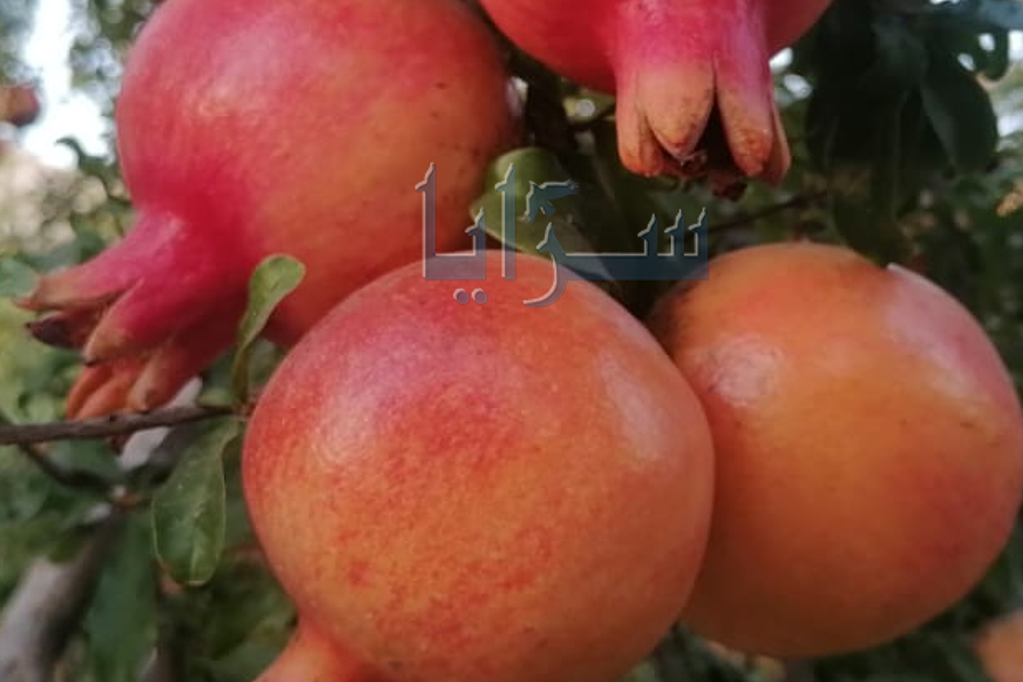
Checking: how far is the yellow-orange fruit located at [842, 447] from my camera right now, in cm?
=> 35.3 centimetres
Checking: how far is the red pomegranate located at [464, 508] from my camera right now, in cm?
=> 31.1 centimetres
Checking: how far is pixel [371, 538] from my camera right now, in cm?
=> 31.6 centimetres
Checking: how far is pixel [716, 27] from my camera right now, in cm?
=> 34.0 centimetres
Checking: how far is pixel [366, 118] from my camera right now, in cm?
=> 36.0 centimetres
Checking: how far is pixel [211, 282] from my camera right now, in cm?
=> 37.5 centimetres
